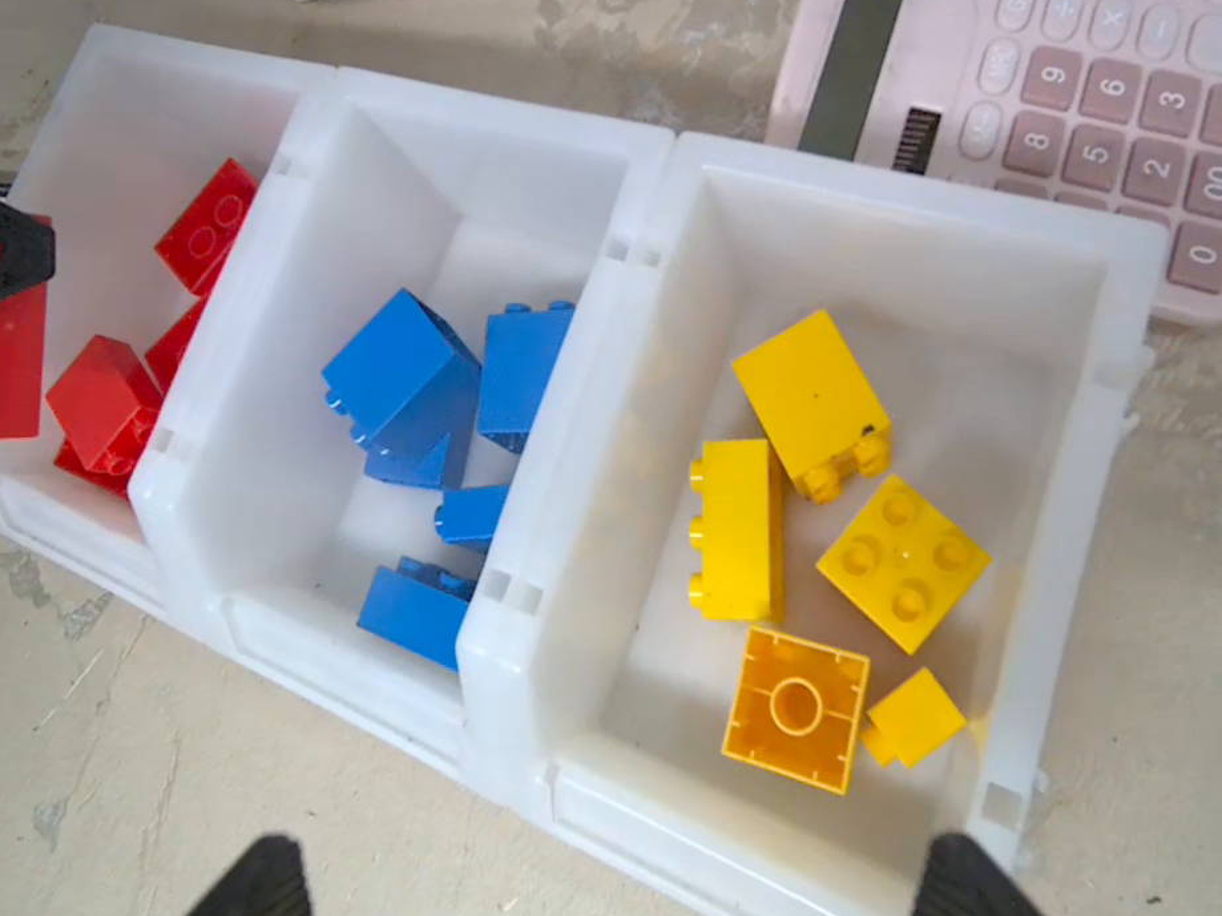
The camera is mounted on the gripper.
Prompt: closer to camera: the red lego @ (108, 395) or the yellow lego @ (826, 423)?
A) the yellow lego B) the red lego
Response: A

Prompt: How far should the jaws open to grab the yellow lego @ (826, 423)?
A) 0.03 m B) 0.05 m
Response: A

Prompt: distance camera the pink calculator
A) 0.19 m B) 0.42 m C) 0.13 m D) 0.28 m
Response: D

